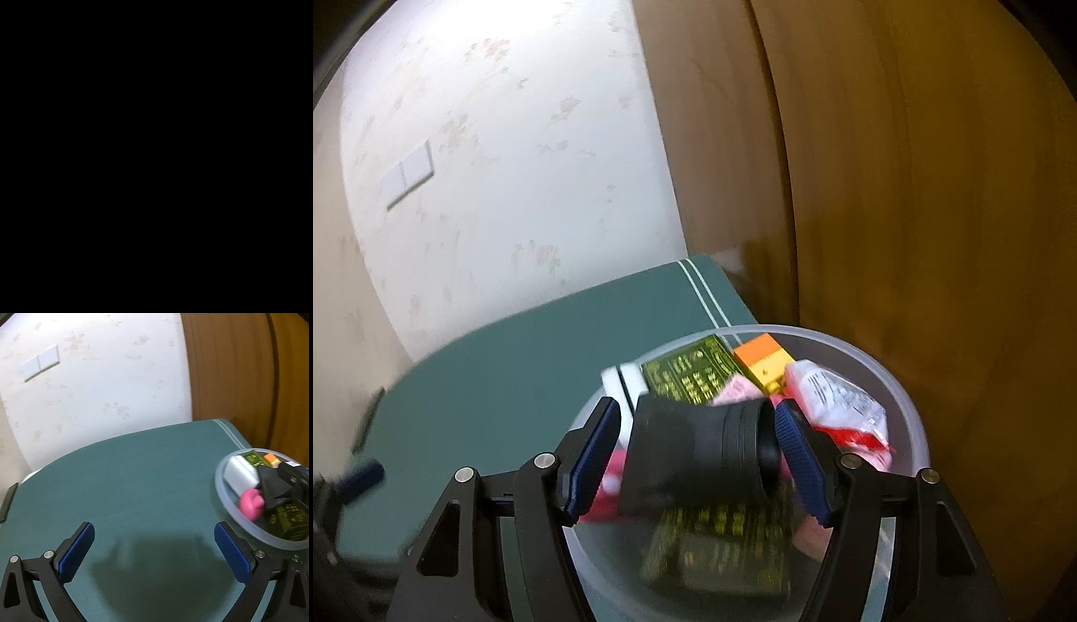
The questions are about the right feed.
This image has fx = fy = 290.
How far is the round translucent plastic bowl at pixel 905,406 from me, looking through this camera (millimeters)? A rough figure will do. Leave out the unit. 139
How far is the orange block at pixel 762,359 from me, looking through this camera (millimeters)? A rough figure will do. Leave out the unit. 201
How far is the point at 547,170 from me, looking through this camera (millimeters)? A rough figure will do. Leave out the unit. 472
